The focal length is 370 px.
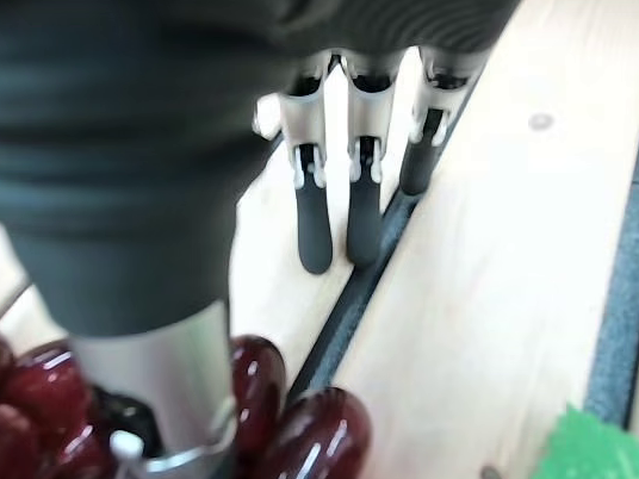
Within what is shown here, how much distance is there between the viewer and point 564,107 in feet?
0.54

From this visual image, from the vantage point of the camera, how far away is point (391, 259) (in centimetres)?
14.4

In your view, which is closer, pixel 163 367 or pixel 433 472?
pixel 163 367

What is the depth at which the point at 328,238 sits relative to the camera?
14.7 cm

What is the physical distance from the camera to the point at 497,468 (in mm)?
101

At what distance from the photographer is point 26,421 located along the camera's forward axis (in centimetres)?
10.4

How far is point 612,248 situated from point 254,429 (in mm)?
128

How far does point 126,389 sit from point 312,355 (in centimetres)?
7.5

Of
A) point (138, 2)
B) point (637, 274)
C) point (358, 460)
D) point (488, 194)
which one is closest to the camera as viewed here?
point (138, 2)

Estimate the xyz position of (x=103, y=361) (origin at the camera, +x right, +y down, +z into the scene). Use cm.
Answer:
(-3.6, 2.0, 6.1)

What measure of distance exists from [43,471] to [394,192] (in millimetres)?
149

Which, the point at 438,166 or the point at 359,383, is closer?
the point at 359,383

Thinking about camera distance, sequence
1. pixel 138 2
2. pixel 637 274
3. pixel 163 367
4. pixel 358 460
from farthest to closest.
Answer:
pixel 637 274
pixel 358 460
pixel 163 367
pixel 138 2

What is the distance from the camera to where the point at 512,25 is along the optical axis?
0.20 m

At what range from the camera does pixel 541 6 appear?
20.6cm

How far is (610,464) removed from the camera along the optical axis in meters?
0.09

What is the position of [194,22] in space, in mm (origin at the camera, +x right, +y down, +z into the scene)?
(-14, -25, 44)

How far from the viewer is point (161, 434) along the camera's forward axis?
0.07 metres

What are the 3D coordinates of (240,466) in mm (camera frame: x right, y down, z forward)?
(-21, 59, 96)

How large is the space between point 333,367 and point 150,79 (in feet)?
0.35

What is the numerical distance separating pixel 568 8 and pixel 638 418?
0.660 ft

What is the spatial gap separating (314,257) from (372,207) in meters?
0.03

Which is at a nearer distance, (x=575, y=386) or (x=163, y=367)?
(x=163, y=367)
